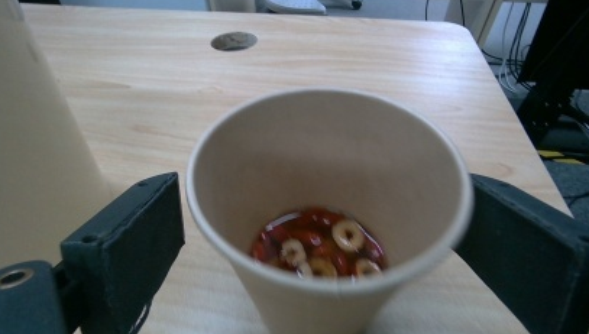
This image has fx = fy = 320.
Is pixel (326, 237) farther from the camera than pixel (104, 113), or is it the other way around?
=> pixel (104, 113)
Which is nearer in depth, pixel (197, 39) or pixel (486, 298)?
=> pixel (486, 298)
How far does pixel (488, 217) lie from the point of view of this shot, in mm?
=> roughly 78 millimeters
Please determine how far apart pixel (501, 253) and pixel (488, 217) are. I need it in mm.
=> roughly 9 millimeters
